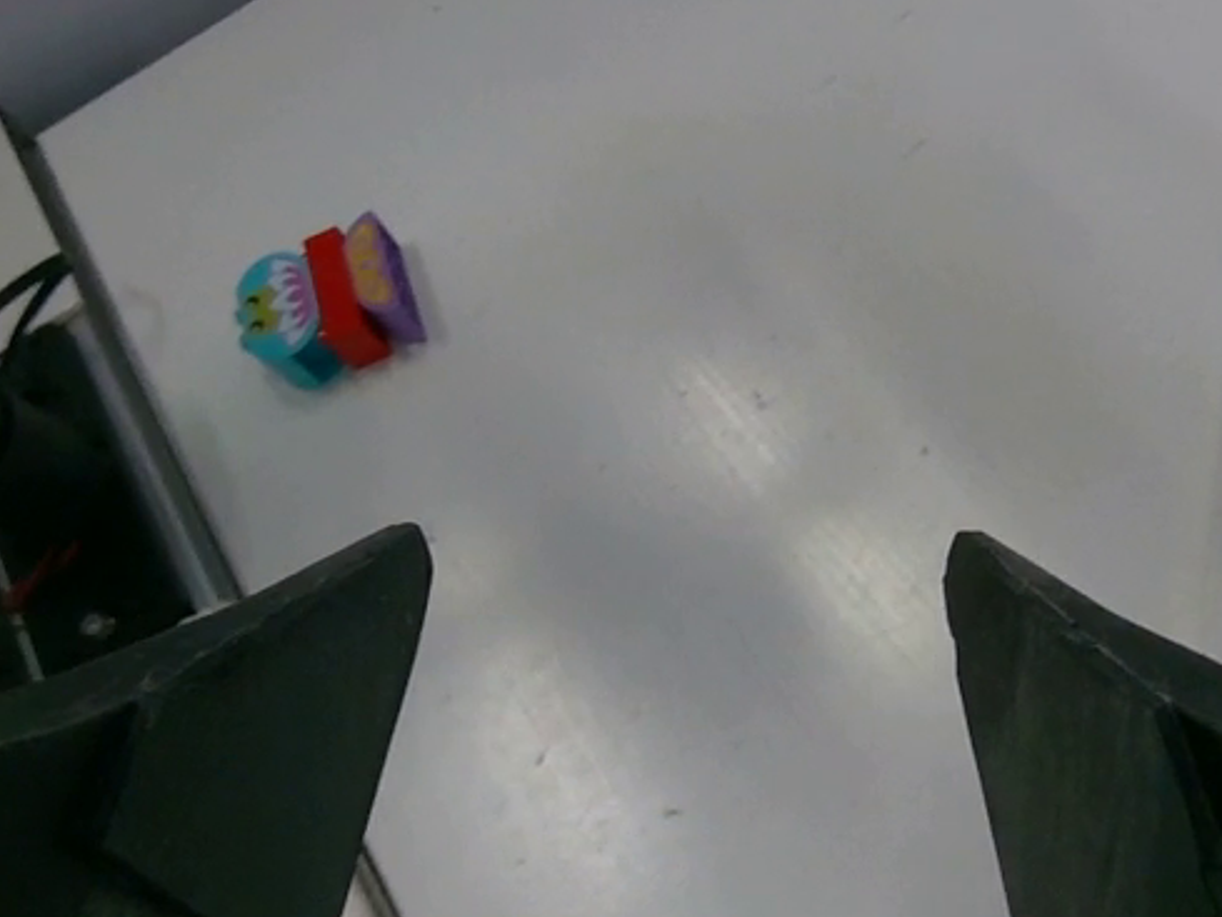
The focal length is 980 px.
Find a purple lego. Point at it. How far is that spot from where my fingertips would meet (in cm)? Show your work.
Where the fingertips would meet: at (680, 552), depth: about 14.9 cm
Purple lego: at (378, 266), depth: about 47.2 cm
Ahead = object depth - fingertip depth = 47.2 - 14.9 = 32.3 cm
Right of the fingertips: about -15.7 cm
Down from the fingertips: about -9.8 cm
Distance = sqrt(ahead^2 + right^2 + down^2) = sqrt(32.3^2 + (-15.7)^2 + (-9.8)^2) = 37.2 cm
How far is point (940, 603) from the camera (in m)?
0.393
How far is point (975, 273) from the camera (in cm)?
45.0
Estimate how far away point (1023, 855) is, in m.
0.112
